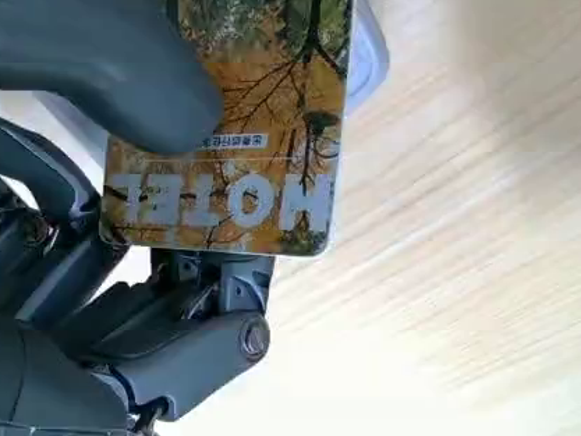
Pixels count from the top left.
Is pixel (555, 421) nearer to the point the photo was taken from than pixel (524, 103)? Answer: Nope.
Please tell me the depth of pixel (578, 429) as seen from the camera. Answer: 14.8 in.
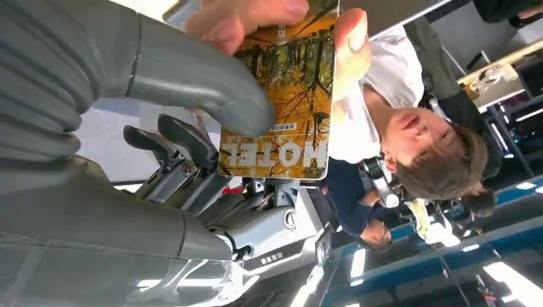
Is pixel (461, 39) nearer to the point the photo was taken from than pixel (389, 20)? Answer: Nope.
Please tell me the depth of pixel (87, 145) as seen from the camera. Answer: 90.1 in.
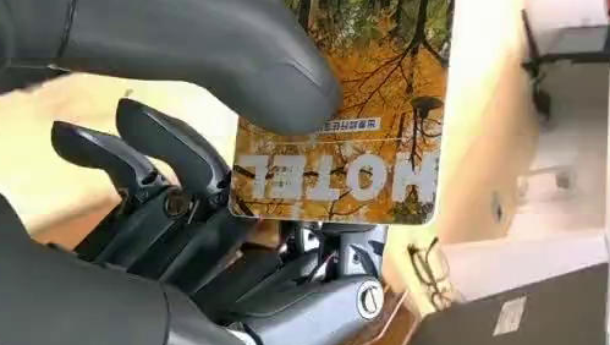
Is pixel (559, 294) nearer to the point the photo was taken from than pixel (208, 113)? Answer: Nope.
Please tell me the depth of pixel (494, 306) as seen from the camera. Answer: 23.9 in.
